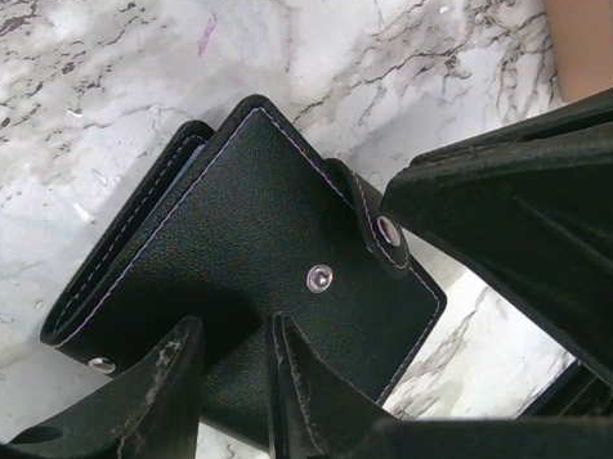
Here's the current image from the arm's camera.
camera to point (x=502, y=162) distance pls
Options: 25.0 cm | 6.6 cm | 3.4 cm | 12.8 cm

12.8 cm

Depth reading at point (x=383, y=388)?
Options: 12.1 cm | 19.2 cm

19.2 cm

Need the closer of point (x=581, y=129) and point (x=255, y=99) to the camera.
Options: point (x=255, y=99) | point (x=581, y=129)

point (x=581, y=129)

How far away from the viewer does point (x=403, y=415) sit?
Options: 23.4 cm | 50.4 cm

23.4 cm

